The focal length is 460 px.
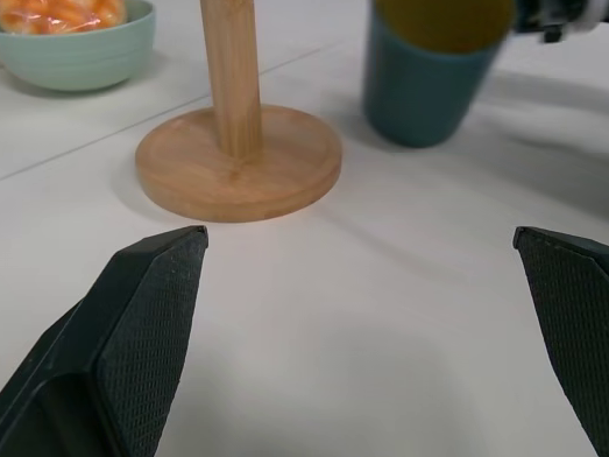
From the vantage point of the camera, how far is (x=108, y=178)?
0.937 feet

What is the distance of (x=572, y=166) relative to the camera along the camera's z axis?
0.295 meters

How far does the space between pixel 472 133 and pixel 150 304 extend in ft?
1.004

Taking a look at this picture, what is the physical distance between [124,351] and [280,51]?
1.453 ft

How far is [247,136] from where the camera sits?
10.76 inches

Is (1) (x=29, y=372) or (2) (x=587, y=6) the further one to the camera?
(2) (x=587, y=6)

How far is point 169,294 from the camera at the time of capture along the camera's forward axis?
3.20 inches

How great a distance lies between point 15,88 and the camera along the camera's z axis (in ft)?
1.295

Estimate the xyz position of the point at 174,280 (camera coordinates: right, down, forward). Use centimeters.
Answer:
(-2.3, 0.9, 8.4)

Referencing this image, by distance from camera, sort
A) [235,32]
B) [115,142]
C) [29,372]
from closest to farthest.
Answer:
[29,372] < [235,32] < [115,142]

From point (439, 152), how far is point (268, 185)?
0.127m

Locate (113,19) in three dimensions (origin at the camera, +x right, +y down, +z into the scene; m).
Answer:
(-0.154, -0.169, 0.369)

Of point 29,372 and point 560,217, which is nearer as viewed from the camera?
point 29,372

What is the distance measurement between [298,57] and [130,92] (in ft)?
0.536

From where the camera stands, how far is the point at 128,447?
0.066 metres

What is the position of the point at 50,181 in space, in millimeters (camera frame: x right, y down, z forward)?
(-155, -29, 285)

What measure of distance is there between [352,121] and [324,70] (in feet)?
0.343

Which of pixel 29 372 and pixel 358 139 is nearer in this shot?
pixel 29 372

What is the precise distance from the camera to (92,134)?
33.1cm

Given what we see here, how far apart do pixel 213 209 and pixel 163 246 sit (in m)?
0.168

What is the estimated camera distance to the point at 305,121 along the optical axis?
0.316m

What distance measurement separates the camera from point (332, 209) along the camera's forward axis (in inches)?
10.30

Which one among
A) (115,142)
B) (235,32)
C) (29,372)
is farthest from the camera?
(115,142)
